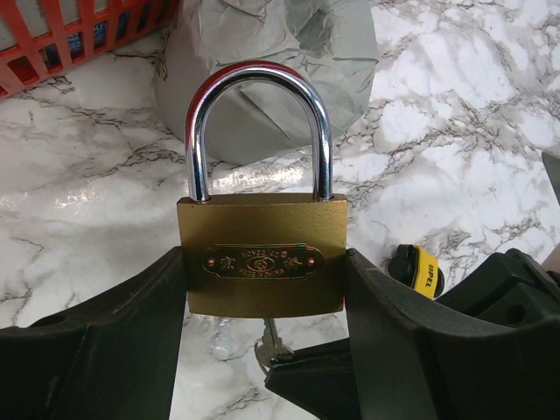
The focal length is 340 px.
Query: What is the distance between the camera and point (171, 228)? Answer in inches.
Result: 9.7 inches.
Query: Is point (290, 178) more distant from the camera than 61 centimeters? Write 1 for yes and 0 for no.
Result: 0
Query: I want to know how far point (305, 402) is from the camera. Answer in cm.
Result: 16.3 centimeters.
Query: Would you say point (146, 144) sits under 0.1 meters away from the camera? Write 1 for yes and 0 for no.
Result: 0
